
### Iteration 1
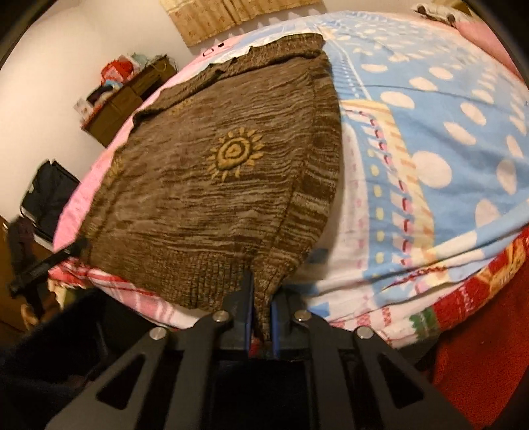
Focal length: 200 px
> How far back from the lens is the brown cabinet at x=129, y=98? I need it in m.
1.270 meters
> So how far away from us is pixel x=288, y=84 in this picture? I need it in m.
0.169 meters

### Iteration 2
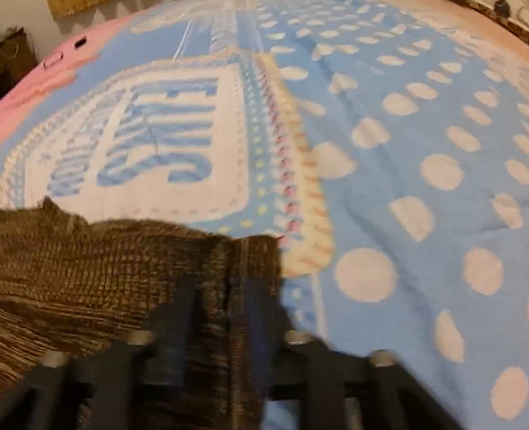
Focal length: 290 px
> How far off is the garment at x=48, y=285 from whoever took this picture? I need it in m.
0.123 meters
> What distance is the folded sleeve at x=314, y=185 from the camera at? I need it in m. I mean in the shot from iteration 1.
0.115 meters
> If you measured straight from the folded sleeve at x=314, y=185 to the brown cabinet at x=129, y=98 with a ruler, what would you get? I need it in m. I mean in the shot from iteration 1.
2.001 meters
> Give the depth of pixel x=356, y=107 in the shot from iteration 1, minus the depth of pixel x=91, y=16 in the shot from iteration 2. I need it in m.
-1.211 meters
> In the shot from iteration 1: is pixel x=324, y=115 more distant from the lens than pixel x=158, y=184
no
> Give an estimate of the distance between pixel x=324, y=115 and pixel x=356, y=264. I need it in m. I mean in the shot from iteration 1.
0.106 meters
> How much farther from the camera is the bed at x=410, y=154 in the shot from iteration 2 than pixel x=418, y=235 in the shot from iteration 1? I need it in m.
0.089 meters
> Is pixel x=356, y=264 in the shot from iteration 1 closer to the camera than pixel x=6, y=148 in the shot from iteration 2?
yes
